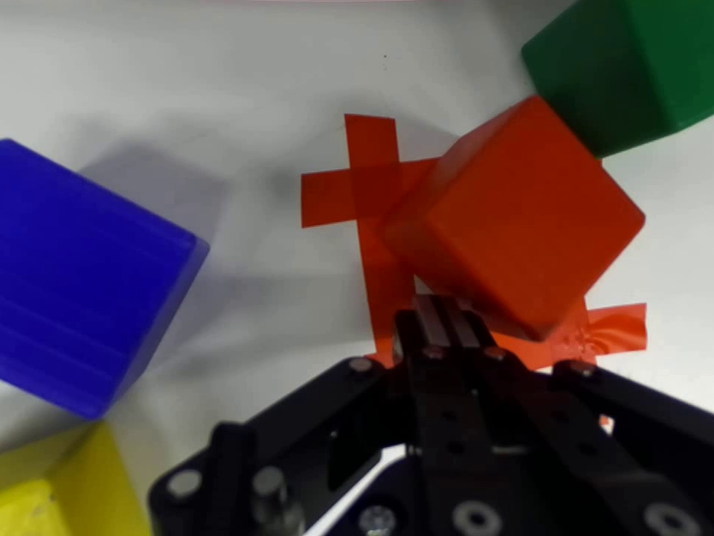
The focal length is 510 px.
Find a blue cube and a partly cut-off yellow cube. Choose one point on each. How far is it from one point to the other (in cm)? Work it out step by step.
Blue cube: pixel (43, 295), depth ≈ 11.5 cm
Partly cut-off yellow cube: pixel (47, 490), depth ≈ 11.5 cm
Gap across the image ≈ 4.4 cm
Depth gap = 11.5 − 11.5 = 0.0 cm
Total distance = √(gap across the image² + depth gap²) = √(4.4² + 0.0²) = 4.4 cm
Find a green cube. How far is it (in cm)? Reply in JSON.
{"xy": [642, 64], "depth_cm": 14.5}
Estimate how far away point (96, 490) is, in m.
0.138
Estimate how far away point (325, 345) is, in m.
0.177
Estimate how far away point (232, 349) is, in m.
0.172
